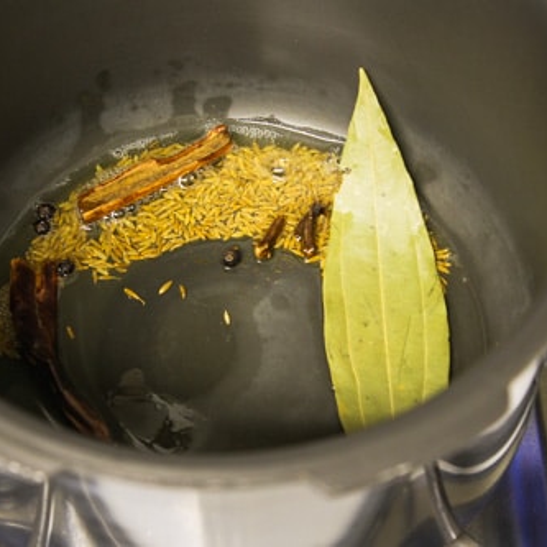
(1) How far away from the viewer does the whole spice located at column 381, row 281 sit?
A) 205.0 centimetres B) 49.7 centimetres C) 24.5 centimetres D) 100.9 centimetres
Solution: B
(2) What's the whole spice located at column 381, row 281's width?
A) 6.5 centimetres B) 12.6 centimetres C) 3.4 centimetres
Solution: C
